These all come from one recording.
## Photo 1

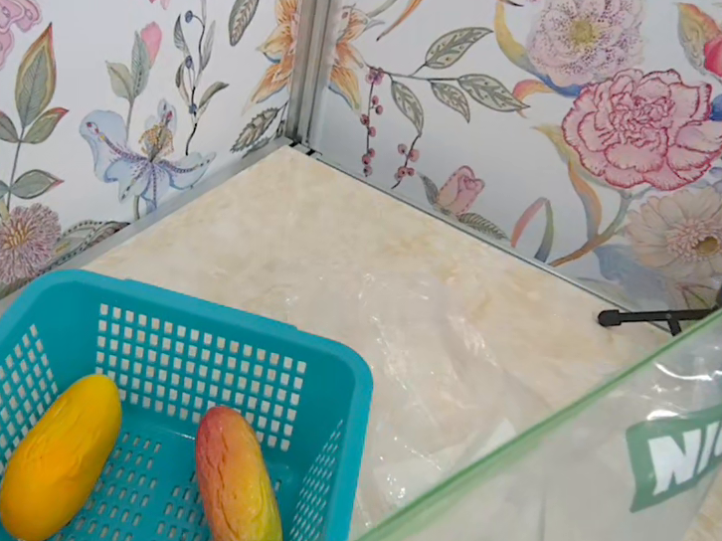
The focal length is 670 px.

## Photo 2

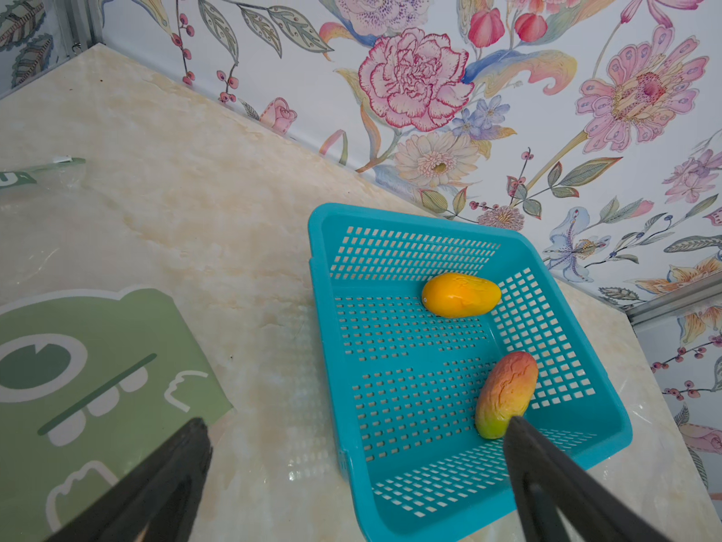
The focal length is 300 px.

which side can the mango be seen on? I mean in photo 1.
left
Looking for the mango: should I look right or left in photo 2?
right
